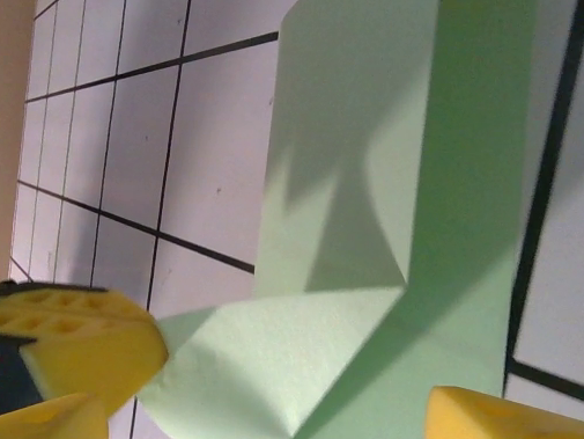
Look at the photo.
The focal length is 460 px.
What is the lateral distance, with direction, from the gripper tips to the green paper sheet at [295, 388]?
Answer: Right 1.0 cm
Along the line the hand is pointing, how far ahead of the fingertips does the green paper sheet lie?
Answer: 3.4 cm
